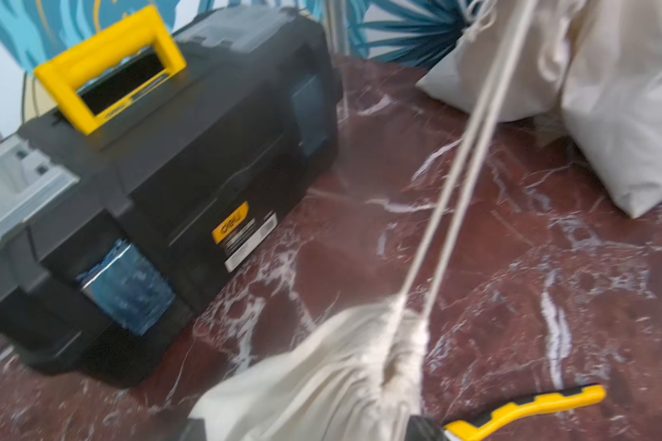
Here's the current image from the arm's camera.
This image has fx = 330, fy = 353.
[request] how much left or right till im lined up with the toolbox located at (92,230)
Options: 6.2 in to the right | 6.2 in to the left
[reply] 6.2 in to the left
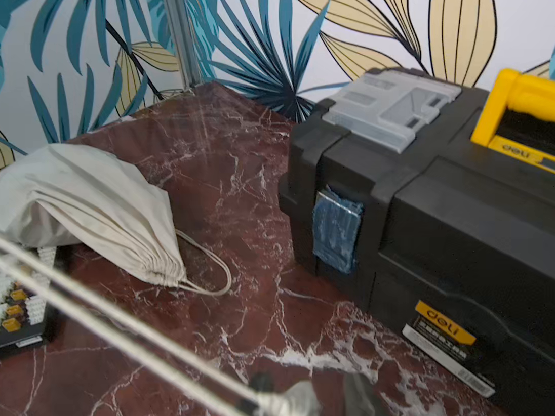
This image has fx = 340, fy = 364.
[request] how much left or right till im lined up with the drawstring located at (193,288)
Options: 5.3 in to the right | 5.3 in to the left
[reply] 5.3 in to the left
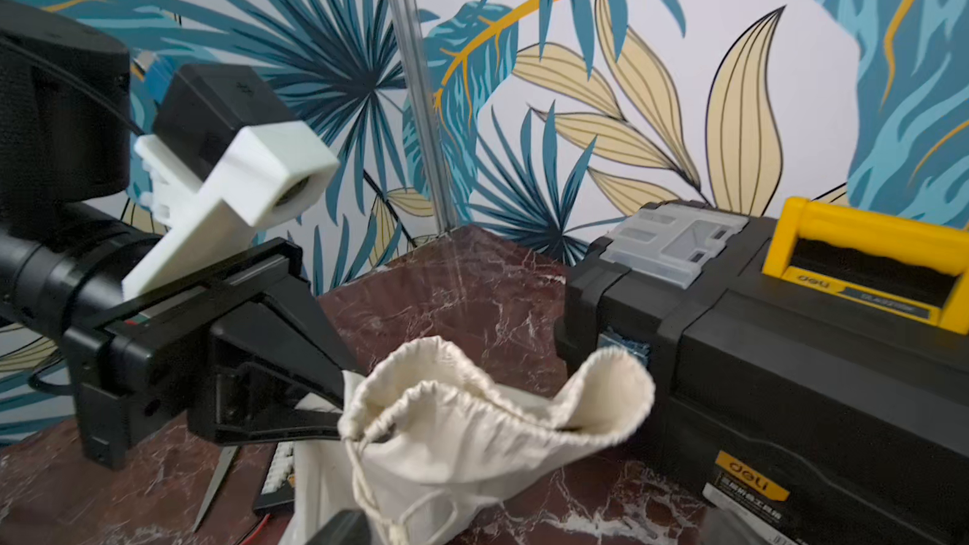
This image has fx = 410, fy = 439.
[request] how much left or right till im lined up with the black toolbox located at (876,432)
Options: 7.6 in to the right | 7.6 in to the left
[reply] 7.6 in to the right
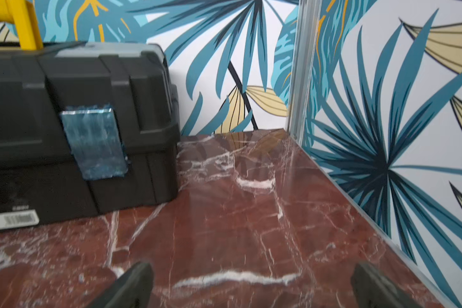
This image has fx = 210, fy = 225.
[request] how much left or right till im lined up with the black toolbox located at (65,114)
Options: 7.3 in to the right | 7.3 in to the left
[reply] 7.3 in to the left
